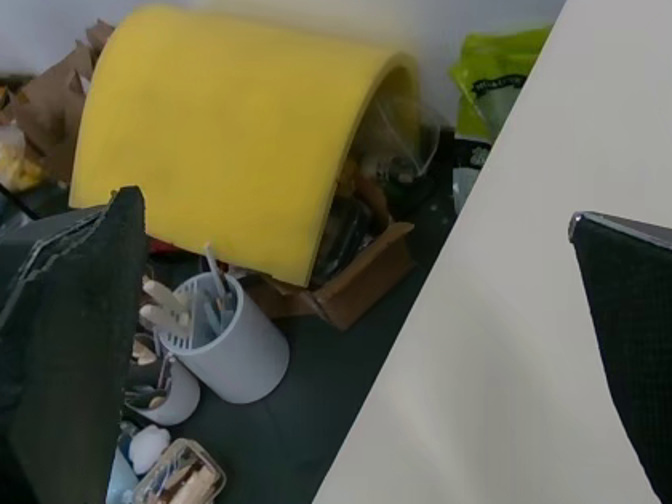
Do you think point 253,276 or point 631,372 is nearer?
point 631,372

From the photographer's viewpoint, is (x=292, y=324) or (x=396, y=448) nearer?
(x=396, y=448)

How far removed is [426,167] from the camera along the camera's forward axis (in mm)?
862

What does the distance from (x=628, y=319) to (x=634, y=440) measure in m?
0.02

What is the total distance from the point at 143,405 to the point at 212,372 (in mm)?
104

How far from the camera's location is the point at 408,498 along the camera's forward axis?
0.641 ft

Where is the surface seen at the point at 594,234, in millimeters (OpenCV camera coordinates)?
(40, -3, 97)

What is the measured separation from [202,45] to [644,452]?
0.80 meters

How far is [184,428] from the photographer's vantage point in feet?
2.80

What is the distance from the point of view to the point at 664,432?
0.247 ft

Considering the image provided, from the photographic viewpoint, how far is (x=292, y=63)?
76.5 cm

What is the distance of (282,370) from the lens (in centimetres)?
83.3

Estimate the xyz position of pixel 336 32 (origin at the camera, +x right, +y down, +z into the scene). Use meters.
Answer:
(0.000, -0.289, 0.830)

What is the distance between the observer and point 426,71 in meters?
0.82

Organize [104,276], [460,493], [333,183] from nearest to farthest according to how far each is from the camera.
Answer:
[104,276] < [460,493] < [333,183]

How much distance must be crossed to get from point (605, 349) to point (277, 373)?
76.1 centimetres

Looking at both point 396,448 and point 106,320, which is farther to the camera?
point 396,448

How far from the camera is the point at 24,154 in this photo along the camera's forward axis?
0.99m

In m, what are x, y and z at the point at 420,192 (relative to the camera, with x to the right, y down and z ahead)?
(0.114, -0.082, 0.866)

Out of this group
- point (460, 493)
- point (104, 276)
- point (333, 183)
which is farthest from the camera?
point (333, 183)

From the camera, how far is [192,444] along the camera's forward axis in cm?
81.5

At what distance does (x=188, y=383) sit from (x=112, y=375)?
30.95 inches
